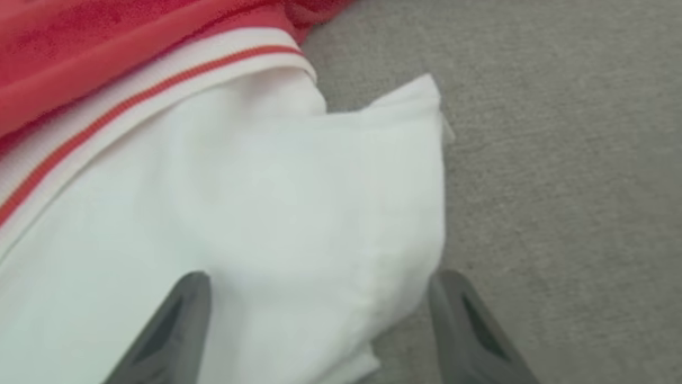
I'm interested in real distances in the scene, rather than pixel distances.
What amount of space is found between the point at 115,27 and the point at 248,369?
0.10m

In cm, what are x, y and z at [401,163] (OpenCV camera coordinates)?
(1.3, -0.6, 12.4)

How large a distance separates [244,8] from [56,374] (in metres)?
0.11

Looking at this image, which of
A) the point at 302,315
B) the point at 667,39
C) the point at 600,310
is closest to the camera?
the point at 302,315

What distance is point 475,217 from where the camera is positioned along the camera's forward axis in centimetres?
14.5

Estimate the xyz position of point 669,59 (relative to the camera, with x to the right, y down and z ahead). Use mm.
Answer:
(111, -45, 196)

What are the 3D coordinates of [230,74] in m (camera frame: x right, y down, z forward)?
(-0.028, -0.029, 0.142)

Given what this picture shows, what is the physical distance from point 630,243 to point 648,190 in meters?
0.02

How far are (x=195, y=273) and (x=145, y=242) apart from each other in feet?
0.07

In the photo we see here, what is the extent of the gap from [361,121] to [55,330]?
82 millimetres

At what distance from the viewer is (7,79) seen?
0.14m

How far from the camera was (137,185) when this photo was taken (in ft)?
0.41

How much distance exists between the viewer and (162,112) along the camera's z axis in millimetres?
134

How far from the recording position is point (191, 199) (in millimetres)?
121

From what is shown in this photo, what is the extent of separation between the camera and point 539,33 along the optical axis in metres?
0.20

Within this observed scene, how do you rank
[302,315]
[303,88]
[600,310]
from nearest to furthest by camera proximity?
[302,315] < [600,310] < [303,88]

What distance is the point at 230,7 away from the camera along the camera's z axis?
160 millimetres

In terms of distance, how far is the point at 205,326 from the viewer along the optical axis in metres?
0.10

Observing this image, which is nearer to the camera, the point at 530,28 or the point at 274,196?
the point at 274,196

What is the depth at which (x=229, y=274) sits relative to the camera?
0.365 ft

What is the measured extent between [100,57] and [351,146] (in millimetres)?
68

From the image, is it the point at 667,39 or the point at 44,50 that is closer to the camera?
the point at 44,50
